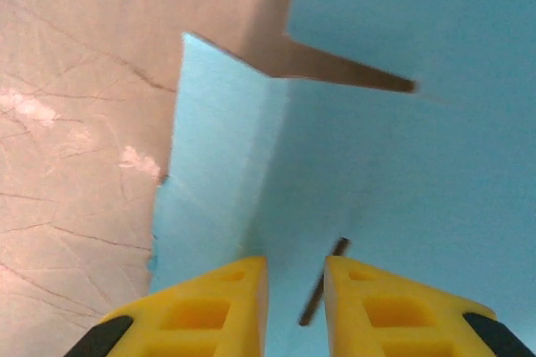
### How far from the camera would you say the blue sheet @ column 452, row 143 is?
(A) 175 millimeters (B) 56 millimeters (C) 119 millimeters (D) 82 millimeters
C

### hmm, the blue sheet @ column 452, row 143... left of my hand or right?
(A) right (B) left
A

